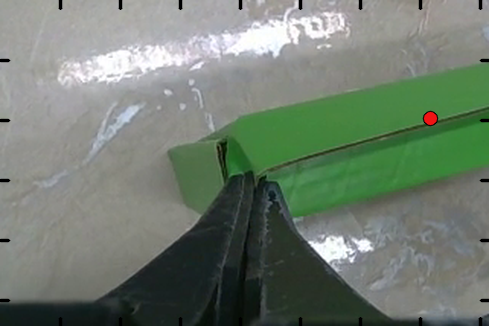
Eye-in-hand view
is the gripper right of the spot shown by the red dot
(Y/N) N.
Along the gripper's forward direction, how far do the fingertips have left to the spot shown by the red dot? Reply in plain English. Close to 0.9 inches.
